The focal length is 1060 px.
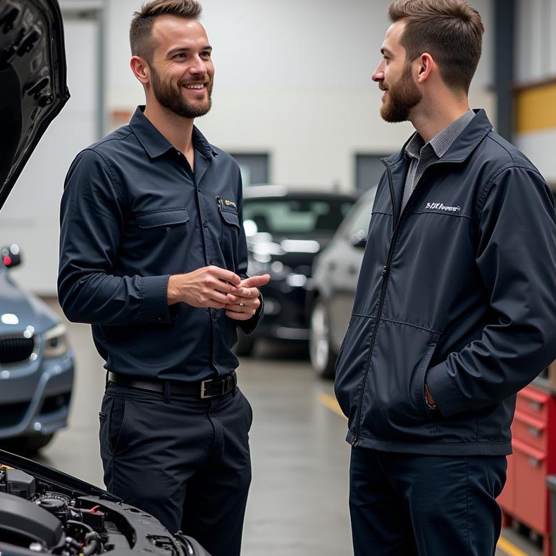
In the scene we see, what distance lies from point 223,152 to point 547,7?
14.2m

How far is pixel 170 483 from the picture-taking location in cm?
255

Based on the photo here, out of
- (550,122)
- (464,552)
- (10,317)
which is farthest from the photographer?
(550,122)

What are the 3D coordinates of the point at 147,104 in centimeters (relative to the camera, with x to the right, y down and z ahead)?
(-34, -46, 279)

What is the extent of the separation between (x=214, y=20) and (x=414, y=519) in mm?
15350

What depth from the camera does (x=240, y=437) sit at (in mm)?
2696

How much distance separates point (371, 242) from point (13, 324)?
336 cm

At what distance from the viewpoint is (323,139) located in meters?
17.4

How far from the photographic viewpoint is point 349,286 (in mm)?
7919

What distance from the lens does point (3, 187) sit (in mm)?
2276

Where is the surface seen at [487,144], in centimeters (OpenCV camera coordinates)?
(47, -30, 239)

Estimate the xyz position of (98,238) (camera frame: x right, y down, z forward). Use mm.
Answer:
(-435, -96, 2575)

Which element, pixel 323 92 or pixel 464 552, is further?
pixel 323 92

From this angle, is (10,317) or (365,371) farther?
(10,317)

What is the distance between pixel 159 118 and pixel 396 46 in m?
0.67

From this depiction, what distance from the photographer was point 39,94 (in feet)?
7.17

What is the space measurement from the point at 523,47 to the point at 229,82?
4.74 metres

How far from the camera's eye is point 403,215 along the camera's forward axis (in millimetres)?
2450

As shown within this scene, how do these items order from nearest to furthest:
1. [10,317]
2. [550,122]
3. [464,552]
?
[464,552] → [10,317] → [550,122]

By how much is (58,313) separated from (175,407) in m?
12.6

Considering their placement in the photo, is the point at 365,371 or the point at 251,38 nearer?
the point at 365,371

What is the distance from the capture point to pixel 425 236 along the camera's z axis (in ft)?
7.78

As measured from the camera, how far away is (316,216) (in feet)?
33.2
